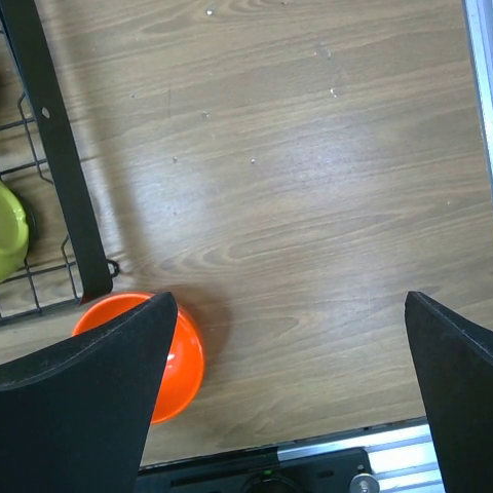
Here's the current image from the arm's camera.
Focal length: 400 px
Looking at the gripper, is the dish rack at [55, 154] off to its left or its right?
left

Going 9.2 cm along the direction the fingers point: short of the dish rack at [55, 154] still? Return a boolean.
true

